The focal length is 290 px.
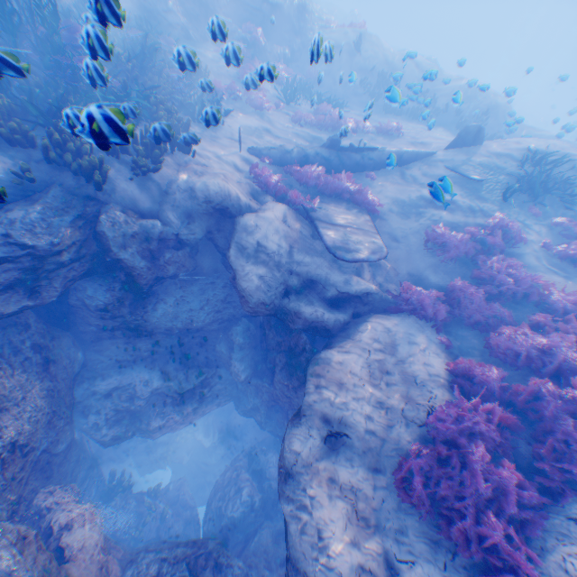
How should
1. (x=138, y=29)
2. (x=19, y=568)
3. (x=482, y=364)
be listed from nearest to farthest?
(x=19, y=568) < (x=482, y=364) < (x=138, y=29)

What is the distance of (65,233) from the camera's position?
6.76m

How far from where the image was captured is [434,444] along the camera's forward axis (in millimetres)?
6082

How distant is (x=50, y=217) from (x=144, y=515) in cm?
1131

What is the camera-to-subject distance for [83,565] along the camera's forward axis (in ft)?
18.5

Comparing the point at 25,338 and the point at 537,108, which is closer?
the point at 25,338

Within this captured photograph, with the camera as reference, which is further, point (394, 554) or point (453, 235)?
point (453, 235)

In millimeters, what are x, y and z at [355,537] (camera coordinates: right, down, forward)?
(1220, 4526, 5238)

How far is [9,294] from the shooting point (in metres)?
6.26

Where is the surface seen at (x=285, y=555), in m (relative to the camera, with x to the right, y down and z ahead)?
(-0.06, 4.98, 5.37)

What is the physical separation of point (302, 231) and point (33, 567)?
918 centimetres

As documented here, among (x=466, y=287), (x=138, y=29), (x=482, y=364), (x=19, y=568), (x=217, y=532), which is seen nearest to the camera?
(x=19, y=568)

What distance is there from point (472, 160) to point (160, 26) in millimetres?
17104

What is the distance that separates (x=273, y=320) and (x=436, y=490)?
5587 mm

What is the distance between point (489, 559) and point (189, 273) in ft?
32.1

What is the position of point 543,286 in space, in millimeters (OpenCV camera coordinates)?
(7814, -69, 8852)

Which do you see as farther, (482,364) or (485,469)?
(482,364)

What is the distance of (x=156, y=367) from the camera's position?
1073cm

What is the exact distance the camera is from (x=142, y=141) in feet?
28.4

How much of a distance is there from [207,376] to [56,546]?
5881 mm

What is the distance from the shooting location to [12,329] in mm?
6816

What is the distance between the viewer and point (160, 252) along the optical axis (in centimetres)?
843

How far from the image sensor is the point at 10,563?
448 centimetres
